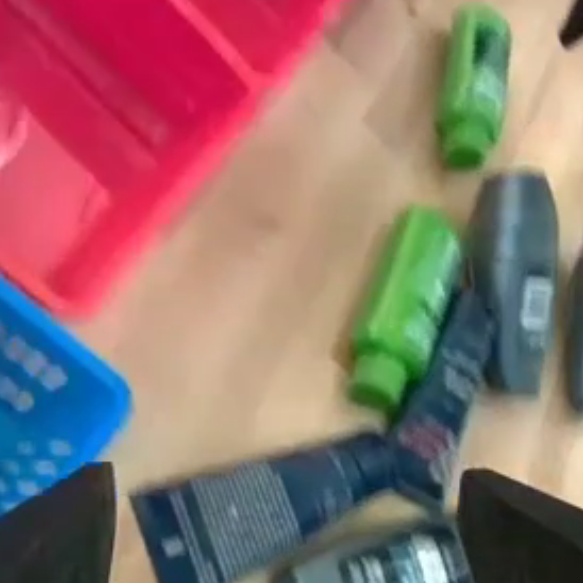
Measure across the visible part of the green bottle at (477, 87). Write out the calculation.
True span ≈ 3.3 cm
Endpoints: (446, 82), (505, 92)
Span in pixels = √((505 − 446)² + (92 − 82)²) = 60 px
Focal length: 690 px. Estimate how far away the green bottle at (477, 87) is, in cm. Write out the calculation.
Depth = focal length × true span ÷ span in pixels = 690 × 3.3 ÷ 60 = 38.0 cm
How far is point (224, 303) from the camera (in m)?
0.284
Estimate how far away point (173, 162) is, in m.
0.248
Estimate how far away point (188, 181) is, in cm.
21.3
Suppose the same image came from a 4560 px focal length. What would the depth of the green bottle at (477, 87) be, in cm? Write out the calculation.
Depth = focal length × true span ÷ span in pixels = 4560 × 3.3 ÷ 60 = 250.8 cm
